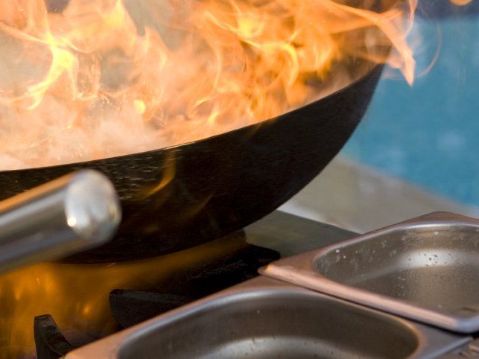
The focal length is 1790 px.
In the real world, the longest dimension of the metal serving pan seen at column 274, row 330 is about 7 inches.
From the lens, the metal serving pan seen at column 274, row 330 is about 34 inches away.
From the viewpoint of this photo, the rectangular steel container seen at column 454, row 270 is 36 inches away.
